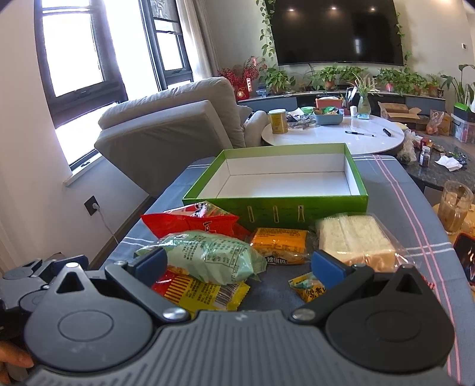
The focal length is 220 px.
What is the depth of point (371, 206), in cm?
33.9
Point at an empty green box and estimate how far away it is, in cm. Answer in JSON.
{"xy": [276, 208], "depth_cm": 30.5}
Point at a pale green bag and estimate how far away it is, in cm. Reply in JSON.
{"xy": [208, 255], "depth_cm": 20.2}
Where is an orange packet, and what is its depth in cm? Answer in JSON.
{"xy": [279, 243], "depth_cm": 27.6}
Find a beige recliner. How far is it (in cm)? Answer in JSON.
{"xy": [172, 125], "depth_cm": 65.4}
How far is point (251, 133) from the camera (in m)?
1.001
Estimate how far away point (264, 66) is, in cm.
224.4
